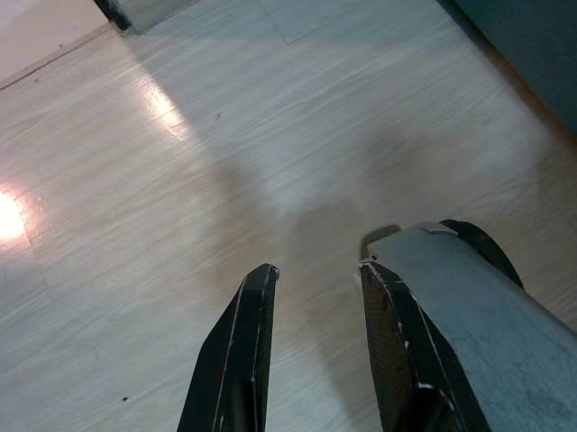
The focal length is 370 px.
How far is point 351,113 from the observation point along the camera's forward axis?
1.821ft

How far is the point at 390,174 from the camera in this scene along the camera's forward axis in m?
0.529

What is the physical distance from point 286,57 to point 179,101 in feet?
0.598

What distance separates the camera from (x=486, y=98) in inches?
21.82

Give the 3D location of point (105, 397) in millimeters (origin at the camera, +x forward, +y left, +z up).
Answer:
(494, 251, -249)

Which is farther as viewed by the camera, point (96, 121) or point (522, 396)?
point (96, 121)

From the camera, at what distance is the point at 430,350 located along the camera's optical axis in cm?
7.3

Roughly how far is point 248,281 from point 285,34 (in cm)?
59.3

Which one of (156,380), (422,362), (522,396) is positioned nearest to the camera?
(422,362)

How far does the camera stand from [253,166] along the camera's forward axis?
54.9 cm

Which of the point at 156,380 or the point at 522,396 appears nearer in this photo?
the point at 522,396

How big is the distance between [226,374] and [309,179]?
1.563 ft

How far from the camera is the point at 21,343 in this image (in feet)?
1.689

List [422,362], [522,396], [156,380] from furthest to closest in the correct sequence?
[156,380] → [522,396] → [422,362]

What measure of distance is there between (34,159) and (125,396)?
1.249 ft

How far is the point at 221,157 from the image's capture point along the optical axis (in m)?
0.554

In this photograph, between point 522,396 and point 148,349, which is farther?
point 148,349

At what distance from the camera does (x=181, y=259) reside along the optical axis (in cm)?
53.0

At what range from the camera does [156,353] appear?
0.506 m

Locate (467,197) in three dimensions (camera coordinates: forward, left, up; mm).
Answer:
(515, -250, 24)

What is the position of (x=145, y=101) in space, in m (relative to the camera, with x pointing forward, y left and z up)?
(0.576, 0.228, 0.179)

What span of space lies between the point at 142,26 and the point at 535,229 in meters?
0.670

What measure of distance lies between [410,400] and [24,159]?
0.670 metres
